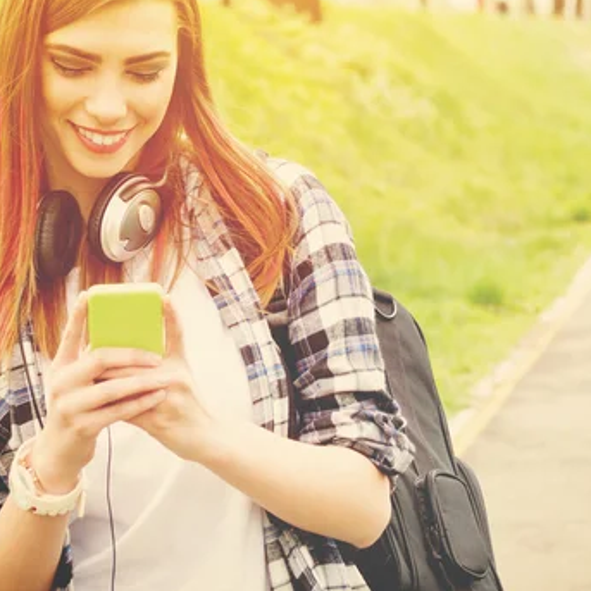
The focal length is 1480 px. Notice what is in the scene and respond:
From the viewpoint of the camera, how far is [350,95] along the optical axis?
58.3ft

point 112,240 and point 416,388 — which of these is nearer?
point 112,240

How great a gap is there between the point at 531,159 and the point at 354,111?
4.90m

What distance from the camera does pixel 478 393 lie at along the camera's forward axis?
29.0 ft

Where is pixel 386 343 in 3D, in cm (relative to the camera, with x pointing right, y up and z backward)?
(14, -7, -219)

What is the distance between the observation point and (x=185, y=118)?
2033 mm

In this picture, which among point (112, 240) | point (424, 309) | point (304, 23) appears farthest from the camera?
point (304, 23)

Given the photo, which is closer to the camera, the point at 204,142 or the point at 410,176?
the point at 204,142

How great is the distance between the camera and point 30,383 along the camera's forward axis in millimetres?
1892

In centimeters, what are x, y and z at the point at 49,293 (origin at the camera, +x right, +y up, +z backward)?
(-32, 0, -194)

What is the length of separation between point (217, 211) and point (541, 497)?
506 centimetres

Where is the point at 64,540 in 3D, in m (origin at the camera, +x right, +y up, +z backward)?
(-0.28, -0.30, -1.83)

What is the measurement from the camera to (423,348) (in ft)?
7.46

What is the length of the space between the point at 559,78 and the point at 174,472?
30023 millimetres

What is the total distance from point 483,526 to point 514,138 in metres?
20.0

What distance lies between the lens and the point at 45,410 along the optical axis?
188cm

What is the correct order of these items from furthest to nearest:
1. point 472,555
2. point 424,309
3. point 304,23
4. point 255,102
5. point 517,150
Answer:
point 517,150
point 304,23
point 255,102
point 424,309
point 472,555

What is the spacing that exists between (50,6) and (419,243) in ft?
38.9

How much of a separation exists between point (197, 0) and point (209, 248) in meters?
0.33

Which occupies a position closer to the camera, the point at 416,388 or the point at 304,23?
the point at 416,388

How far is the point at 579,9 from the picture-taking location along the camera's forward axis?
48.9 metres

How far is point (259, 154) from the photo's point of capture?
207 centimetres

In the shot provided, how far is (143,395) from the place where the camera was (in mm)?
1601
